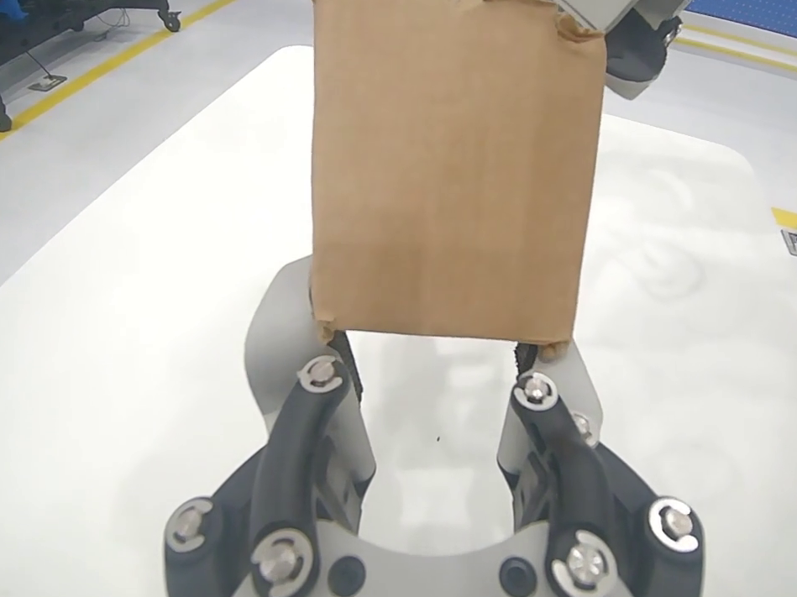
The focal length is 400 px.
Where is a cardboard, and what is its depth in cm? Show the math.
Pixel: (456, 116)
Edge pixels: (313, 128), (596, 144)
Apparent size = sqrt((596 - 313)^2 + (144 - 128)^2) = 283 px
True size: about 6.6 cm
Depth = focal length * true size / apparent size = 400 * 6.6 / 283 = 9.3 cm
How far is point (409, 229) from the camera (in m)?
0.093
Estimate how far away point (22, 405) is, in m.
0.211
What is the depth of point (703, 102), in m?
1.858
